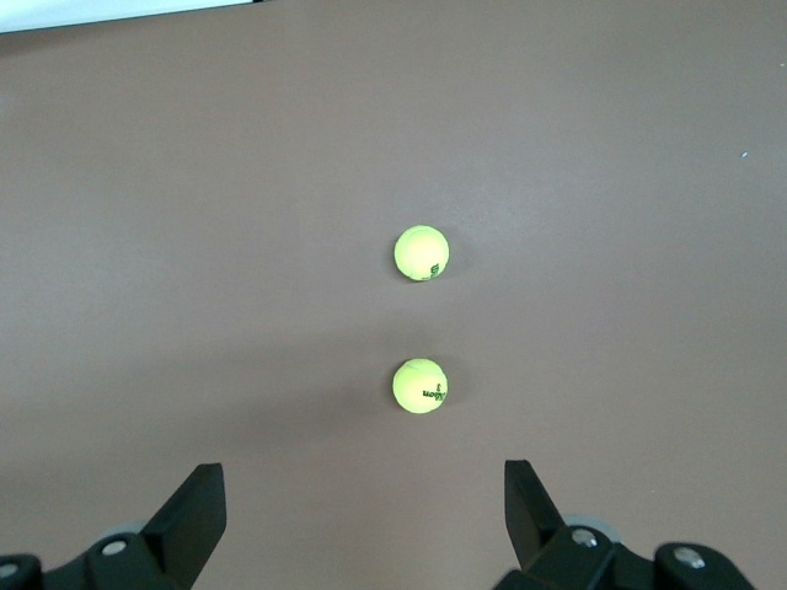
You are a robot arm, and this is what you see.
Prompt: find the forward offset of the fuzzy yellow-green tennis ball at (x=422, y=246) from the fingertips along the tool axis
Tell me briefly.
Response: Roughly 41.6 cm.

Prompt: do i go right to grab the fuzzy yellow-green tennis ball at (x=422, y=246)?
Response: yes

